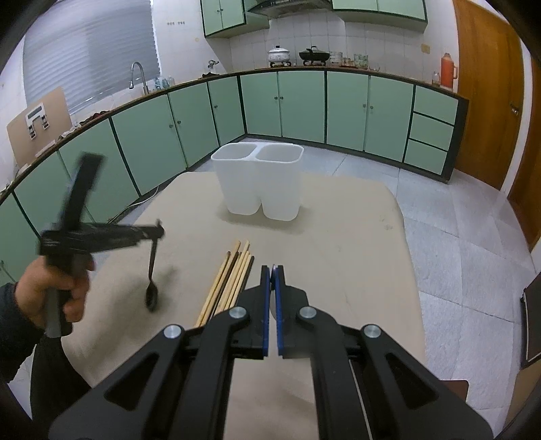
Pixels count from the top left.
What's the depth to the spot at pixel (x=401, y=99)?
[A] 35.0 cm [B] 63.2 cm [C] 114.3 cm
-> C
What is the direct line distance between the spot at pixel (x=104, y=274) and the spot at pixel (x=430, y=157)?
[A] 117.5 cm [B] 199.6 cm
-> B
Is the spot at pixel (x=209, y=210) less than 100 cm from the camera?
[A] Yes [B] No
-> A
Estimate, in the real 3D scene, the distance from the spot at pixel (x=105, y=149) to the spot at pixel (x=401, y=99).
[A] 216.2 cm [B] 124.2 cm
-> A
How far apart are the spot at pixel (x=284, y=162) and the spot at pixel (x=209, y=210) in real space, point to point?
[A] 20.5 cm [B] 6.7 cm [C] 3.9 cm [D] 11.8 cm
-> A
